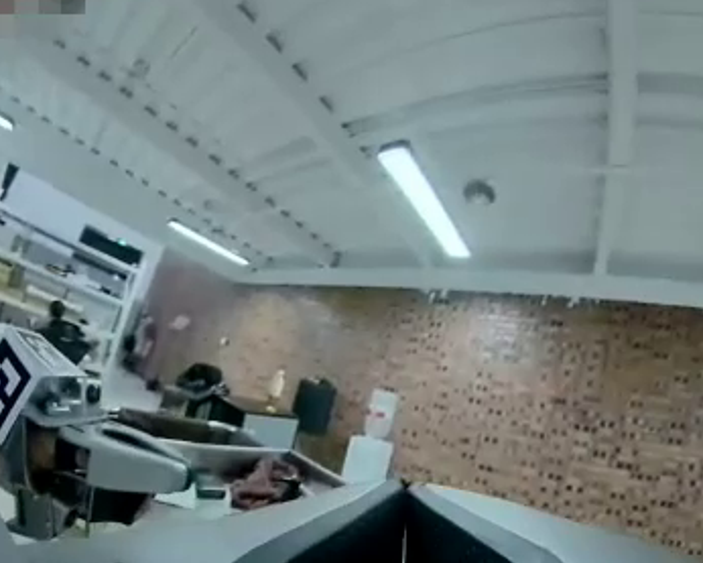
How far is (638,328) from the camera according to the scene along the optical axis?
7.741 feet

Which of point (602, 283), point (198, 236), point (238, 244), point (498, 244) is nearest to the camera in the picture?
point (602, 283)

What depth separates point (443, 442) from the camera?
120.80 inches

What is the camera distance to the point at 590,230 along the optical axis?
266.2cm

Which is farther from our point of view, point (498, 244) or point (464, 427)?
point (498, 244)

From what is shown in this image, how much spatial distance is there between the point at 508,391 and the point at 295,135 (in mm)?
3473

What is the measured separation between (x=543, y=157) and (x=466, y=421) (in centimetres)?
277.9

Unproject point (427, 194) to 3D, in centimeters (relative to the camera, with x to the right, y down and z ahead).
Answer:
(57.1, -68.5, 230.6)

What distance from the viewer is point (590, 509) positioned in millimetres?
1901

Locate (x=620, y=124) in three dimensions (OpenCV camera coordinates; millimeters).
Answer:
(1594, -1045, 1400)

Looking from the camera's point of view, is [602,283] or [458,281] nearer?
[602,283]

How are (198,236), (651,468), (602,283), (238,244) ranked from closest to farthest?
(651,468), (602,283), (198,236), (238,244)

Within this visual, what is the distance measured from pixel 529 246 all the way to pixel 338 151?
2442 mm

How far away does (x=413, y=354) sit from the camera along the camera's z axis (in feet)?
12.46

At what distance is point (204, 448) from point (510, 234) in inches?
140.67

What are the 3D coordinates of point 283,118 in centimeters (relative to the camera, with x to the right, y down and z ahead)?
(-65.9, -153.5, 280.4)

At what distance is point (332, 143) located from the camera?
8.509 ft

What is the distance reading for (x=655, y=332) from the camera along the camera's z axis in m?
2.24

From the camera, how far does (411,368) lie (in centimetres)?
372.0

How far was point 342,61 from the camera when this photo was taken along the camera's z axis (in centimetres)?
207.5

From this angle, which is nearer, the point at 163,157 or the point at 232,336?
the point at 163,157

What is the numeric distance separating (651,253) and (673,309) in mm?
673

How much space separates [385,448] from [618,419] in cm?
259.6
